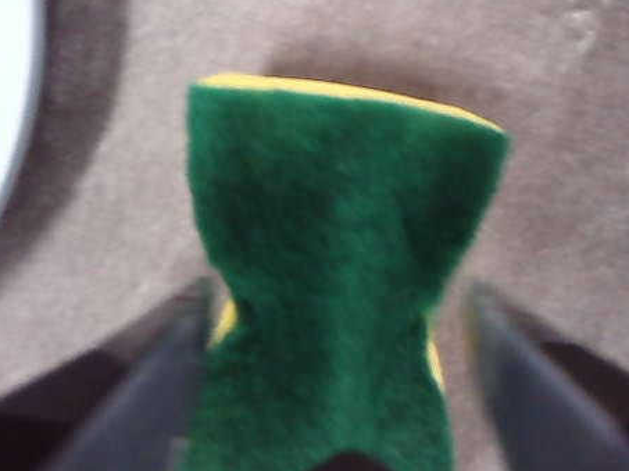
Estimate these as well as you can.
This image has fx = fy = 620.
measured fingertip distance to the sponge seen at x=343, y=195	2.4cm
